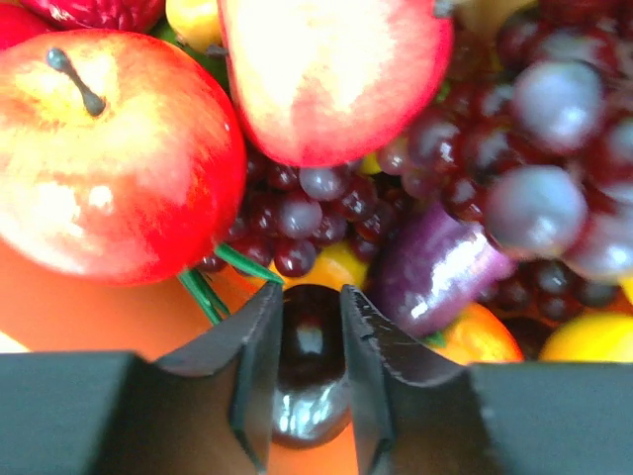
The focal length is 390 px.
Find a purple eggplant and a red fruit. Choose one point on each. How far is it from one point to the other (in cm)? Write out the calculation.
Purple eggplant: pixel (440, 261), depth ~ 14.8 cm
Red fruit: pixel (330, 76), depth ~ 9.8 cm
Difference in the image plane ~ 6.6 cm
Depth difference = 14.8 - 9.8 = 5.0 cm
Distance = sqrt(difference in the image plane**2 + depth difference**2) = sqrt(6.6**2 + 5.0**2) = 8.3 cm
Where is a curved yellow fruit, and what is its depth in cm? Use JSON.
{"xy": [194, 19], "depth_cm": 15.3}
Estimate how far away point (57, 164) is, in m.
0.092
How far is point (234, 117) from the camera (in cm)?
11.8
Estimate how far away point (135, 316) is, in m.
0.169
